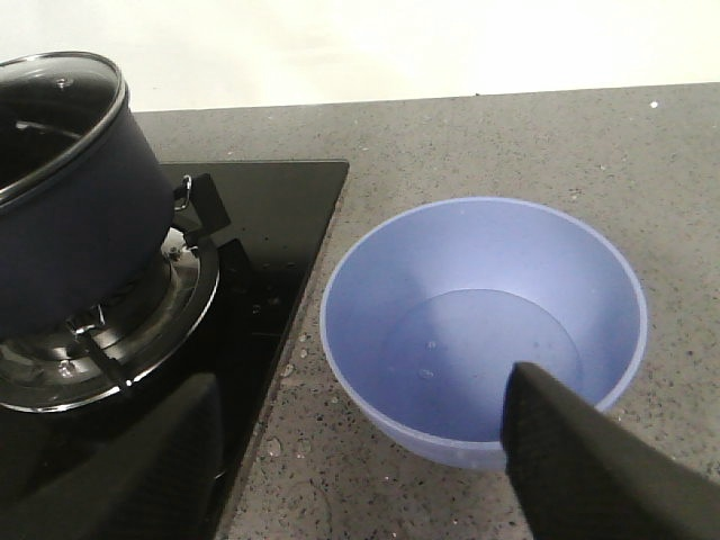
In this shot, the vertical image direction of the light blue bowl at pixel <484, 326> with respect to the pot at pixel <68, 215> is down.
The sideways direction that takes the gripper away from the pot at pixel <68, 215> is right.
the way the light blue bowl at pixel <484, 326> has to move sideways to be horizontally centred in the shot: left.
